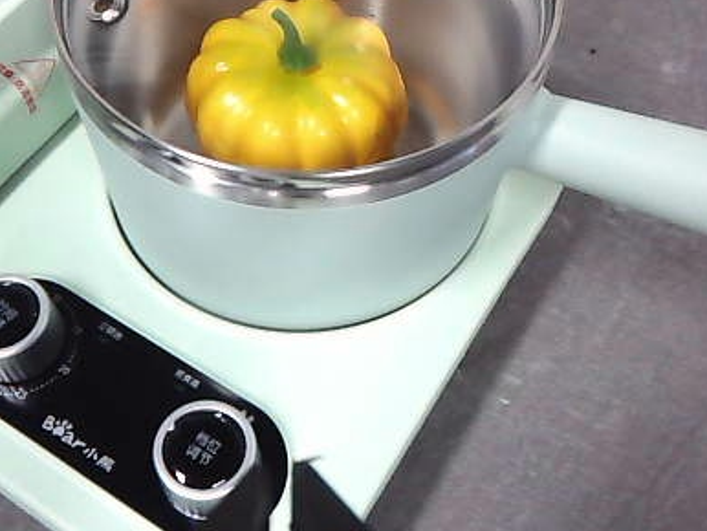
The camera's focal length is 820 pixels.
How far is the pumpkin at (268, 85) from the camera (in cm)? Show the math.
Real size: about 7.8 cm
Endpoints: (183, 90), (401, 79)
Size in pixels = sqrt((401 - 183)^2 + (90 - 79)^2) = 218 px
Depth = focal length * real size / size in pixels = 820 * 7.8 / 218 = 29.3 cm
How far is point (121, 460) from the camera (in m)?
0.274
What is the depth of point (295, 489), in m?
0.112
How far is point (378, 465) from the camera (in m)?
0.274
